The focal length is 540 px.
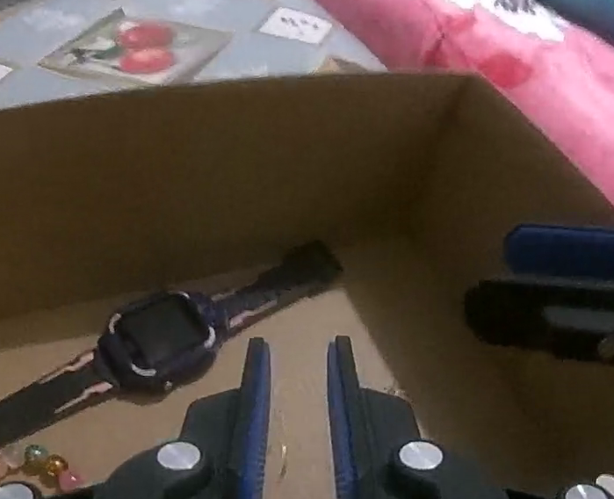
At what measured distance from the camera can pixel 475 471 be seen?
75mm

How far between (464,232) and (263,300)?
0.11m

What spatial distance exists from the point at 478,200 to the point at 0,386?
0.24 meters

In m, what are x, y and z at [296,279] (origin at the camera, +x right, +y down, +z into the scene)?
(-0.005, 0.015, 0.271)

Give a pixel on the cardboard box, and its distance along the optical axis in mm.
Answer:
(139,183), 207 mm

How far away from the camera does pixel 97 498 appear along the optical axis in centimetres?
7.0

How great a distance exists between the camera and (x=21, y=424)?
0.636 ft

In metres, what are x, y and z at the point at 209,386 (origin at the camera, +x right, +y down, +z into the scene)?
(-0.043, 0.061, 0.229)

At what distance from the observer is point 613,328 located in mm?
101

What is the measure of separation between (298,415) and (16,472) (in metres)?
0.12

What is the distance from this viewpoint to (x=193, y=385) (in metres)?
0.23

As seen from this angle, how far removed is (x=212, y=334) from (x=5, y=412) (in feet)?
0.33

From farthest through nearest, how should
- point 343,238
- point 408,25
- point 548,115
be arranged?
point 408,25, point 548,115, point 343,238

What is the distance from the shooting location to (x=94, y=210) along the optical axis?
0.675ft

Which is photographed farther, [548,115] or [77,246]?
[548,115]

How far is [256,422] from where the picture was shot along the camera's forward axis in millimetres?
91

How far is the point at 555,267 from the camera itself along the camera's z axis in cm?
14.5

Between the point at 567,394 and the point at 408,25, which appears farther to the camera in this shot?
the point at 408,25
